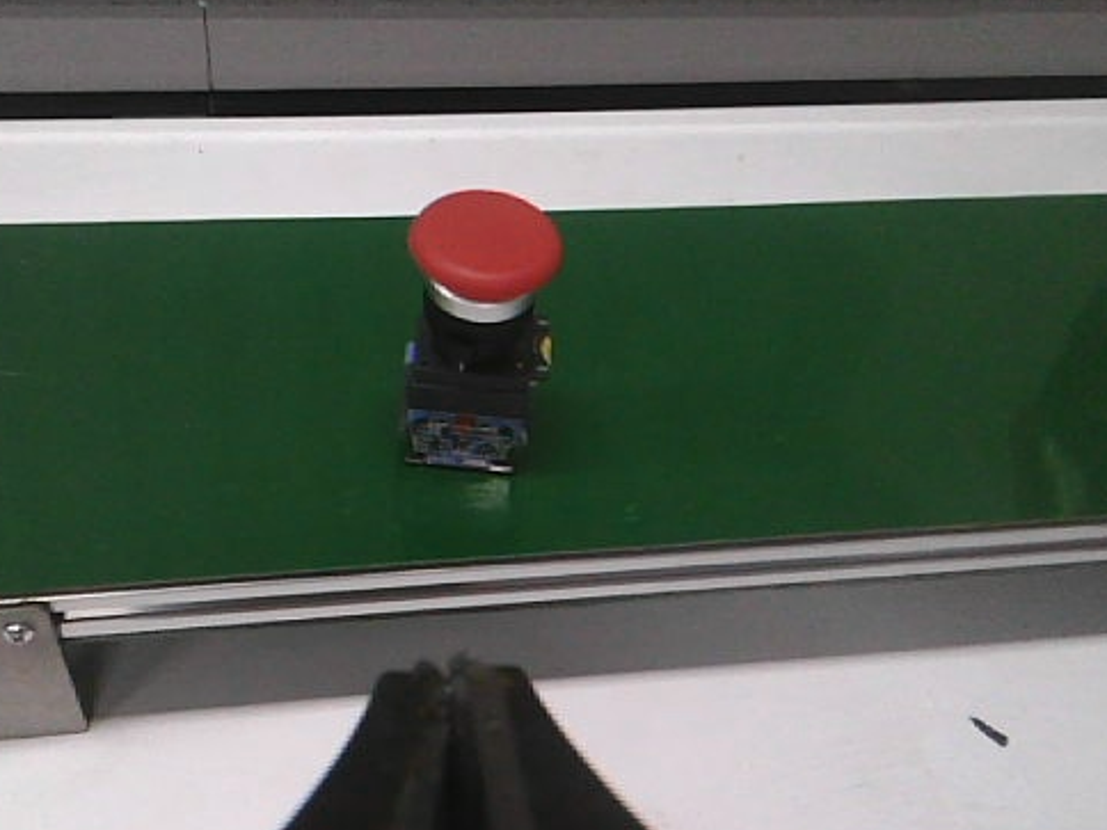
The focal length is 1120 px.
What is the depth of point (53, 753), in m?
0.34
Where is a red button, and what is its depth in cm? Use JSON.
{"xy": [483, 245], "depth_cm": 27.4}
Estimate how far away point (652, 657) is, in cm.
37.2
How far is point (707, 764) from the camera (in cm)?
34.9
